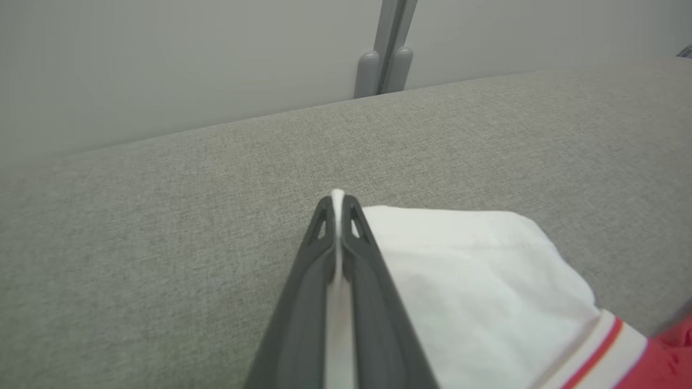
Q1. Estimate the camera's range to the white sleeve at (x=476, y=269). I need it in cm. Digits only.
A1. 12.4

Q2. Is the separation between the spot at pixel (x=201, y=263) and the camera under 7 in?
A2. Yes.

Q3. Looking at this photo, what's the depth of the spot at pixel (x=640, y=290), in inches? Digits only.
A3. 5.0

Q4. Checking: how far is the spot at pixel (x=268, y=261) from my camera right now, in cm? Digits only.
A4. 12.8

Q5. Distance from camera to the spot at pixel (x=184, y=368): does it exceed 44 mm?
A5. Yes.

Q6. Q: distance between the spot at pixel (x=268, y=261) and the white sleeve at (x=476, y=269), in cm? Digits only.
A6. 9.9

